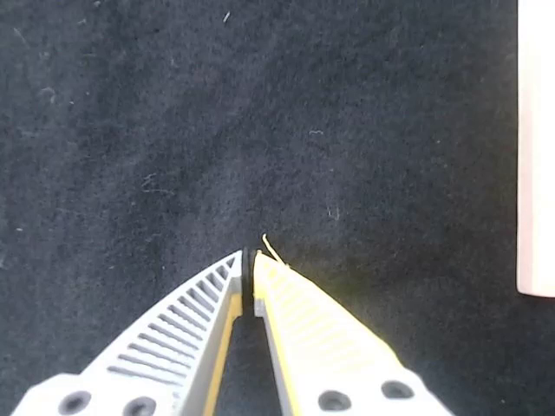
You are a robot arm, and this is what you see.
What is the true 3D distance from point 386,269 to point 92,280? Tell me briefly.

The distance of point 386,269 from point 92,280 is about 9.8cm.

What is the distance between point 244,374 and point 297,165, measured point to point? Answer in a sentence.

The direct distance between point 244,374 and point 297,165 works out to 7.1cm.

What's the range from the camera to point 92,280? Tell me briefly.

The z-distance from the camera to point 92,280 is 13.1cm.

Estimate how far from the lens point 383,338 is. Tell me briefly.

Judging by eye, point 383,338 is 13.1cm from the camera.

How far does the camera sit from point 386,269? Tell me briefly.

Judging by eye, point 386,269 is 13.3cm from the camera.

